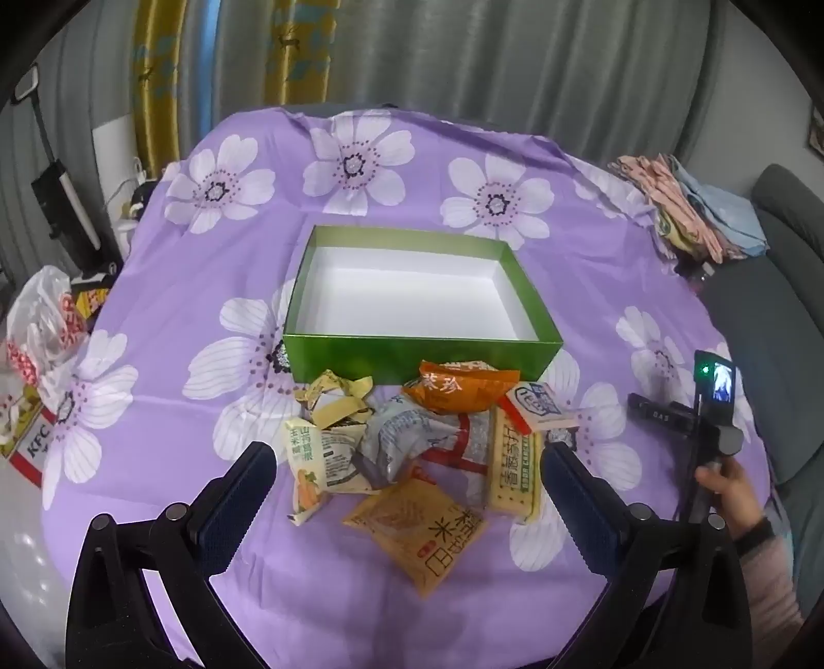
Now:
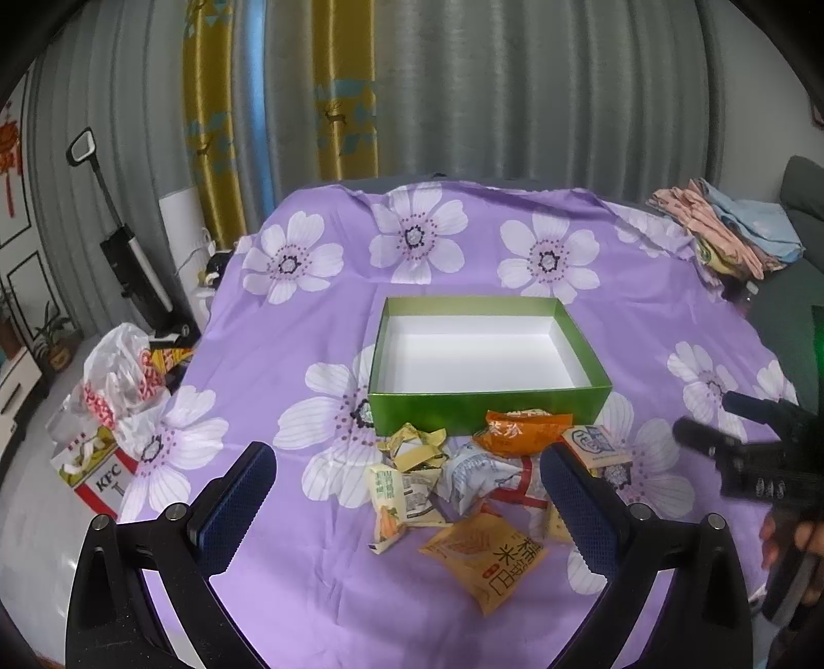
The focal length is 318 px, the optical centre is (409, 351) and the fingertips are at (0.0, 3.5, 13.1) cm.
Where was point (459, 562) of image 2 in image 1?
[389, 538]
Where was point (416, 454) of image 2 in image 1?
[338, 408]
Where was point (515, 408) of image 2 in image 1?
[453, 358]
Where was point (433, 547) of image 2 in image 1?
[359, 519]
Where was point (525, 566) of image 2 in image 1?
[464, 543]
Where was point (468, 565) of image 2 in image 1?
[400, 541]
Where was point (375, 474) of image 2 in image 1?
[291, 431]
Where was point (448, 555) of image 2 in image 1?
[376, 529]
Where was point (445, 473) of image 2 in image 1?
[371, 430]
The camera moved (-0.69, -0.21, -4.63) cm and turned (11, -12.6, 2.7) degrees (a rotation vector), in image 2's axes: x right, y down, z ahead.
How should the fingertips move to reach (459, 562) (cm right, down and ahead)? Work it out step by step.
Match in image 1: (389, 538)
Lens distortion: too large to triangulate
Estimated depth ≈ 21.0 cm
Right of the camera ≈ 4.0 cm
Down from the camera ≈ 16.7 cm
From the fingertips = (right, down, depth) - fingertips = (4.0, 16.7, 21.0) - (0.0, 3.5, 13.1) = (4.0, 13.2, 7.9) cm
Is that point where the fingertips would close? no
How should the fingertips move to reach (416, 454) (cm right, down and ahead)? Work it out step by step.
Match in image 1: (338, 408)
Lens distortion: too large to triangulate
Estimated depth ≈ 28.2 cm
Right of the camera ≈ 0.7 cm
Down from the camera ≈ 9.5 cm
From the fingertips = (right, down, depth) - fingertips = (0.7, 9.5, 28.2) - (0.0, 3.5, 13.1) = (0.7, 6.0, 15.1) cm
Is that point where the fingertips would close? no
